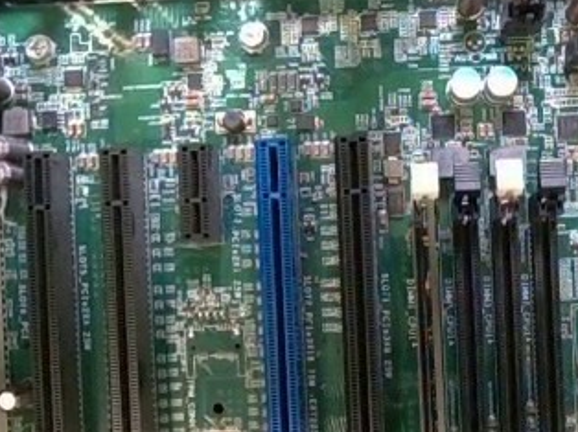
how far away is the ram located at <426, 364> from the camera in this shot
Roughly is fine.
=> 0.19 meters.
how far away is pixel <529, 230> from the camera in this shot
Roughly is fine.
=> 0.18 meters.
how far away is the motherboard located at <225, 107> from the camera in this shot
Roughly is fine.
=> 0.20 meters.
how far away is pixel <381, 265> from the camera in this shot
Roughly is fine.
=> 0.19 meters.
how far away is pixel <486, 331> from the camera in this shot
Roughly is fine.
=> 0.18 meters.
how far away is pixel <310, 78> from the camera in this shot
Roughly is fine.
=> 0.20 meters.
